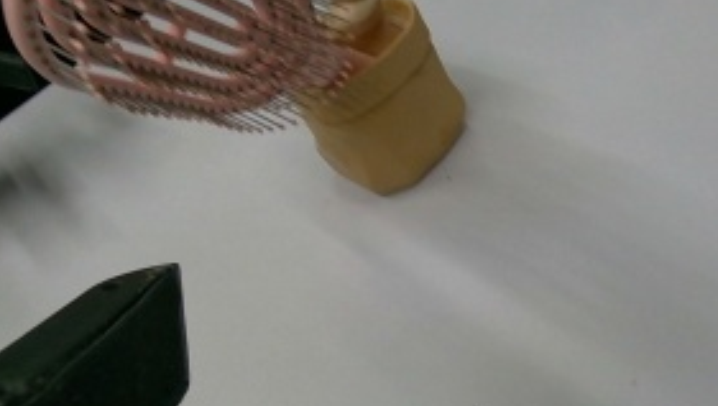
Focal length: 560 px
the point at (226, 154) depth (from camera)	393 mm
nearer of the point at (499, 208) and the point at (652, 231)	the point at (652, 231)
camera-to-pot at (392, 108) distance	268 mm
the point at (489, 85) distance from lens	335 mm
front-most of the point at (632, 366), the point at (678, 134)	the point at (632, 366)
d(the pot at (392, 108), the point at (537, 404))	147 mm
